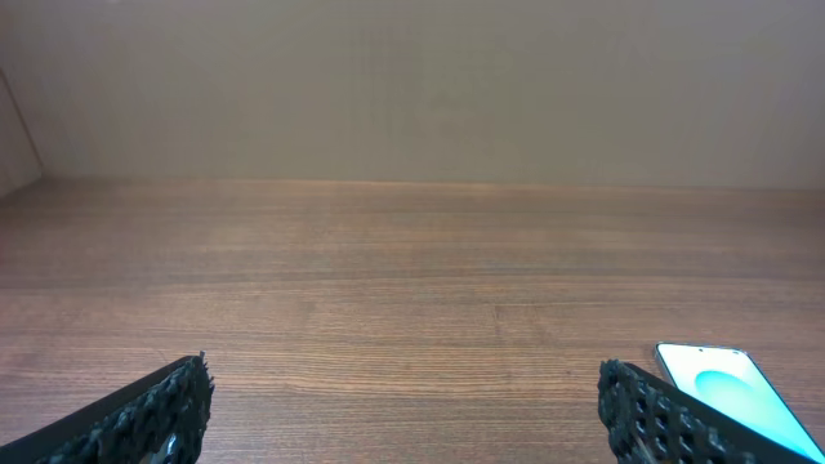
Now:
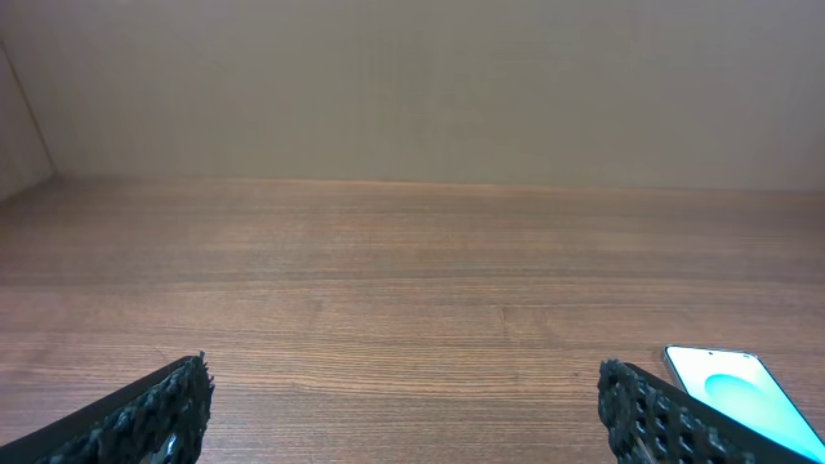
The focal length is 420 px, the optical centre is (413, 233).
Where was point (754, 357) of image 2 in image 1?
[744, 353]
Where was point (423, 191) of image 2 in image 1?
[416, 191]
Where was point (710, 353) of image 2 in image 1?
[701, 350]
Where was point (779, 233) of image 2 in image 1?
[769, 231]
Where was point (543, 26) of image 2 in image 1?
[534, 25]
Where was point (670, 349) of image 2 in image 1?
[661, 347]
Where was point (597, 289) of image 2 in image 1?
[589, 287]
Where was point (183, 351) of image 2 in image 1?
[174, 353]
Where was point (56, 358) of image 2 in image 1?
[45, 362]
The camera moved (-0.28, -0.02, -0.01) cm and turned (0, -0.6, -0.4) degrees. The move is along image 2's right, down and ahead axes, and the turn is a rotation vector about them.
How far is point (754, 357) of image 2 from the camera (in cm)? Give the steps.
In image 1: (744, 353)
Lens distortion: small
Without the rotation = (744, 353) rotated by (0, 0.6, 0.4) degrees = (750, 356)
Shift in x = 750 - 754 = -4 px, too small to triangulate
Estimated depth ≈ 32.2 cm
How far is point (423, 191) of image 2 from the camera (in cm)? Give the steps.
In image 1: (416, 191)
Lens distortion: small
Without the rotation = (416, 191) rotated by (0, 0.6, 0.4) degrees = (421, 191)
Shift in x = 421 - 423 = -2 px, too small to triangulate
Estimated depth ≈ 59.8 cm
